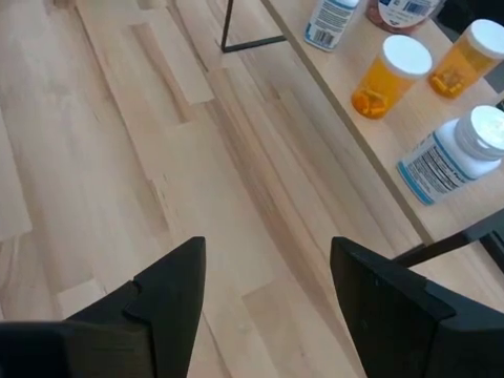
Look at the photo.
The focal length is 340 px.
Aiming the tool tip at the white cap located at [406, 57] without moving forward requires 5.1 inches right and 2.4 inches up.
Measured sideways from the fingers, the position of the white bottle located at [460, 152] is 6.1 inches right.
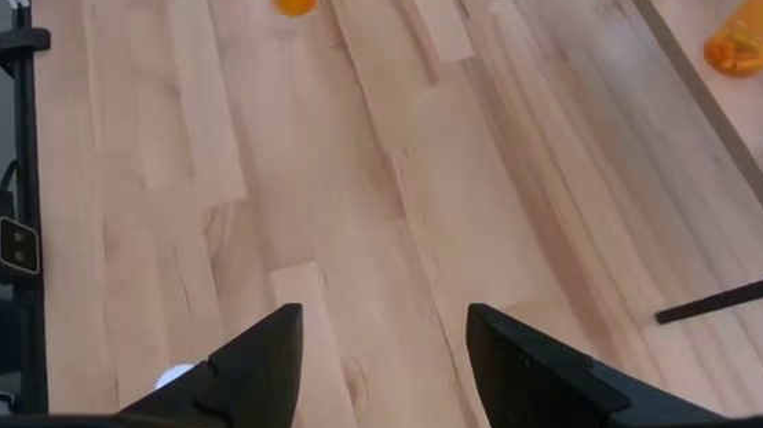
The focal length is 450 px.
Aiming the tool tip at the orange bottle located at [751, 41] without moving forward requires 9.6 inches right and 3.0 inches up.
